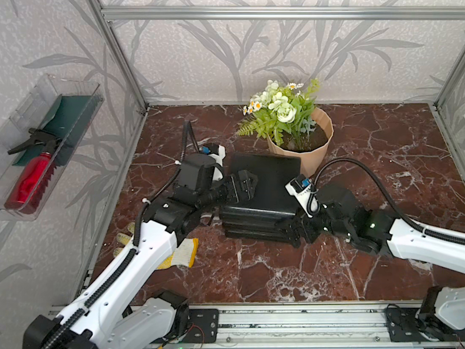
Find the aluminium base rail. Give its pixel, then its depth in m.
(236, 343), 0.730 m
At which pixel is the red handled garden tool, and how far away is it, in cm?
(27, 193), 56.5 cm
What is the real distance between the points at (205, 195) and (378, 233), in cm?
35.0
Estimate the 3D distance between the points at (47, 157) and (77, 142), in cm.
7.5
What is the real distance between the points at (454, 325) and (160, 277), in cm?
69.4
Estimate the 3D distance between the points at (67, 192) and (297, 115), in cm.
65.3
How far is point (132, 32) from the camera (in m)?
1.027
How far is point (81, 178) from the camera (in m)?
0.903
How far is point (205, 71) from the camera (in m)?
1.164
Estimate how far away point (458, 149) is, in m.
1.148
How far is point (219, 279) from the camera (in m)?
0.822
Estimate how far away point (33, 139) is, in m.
0.662
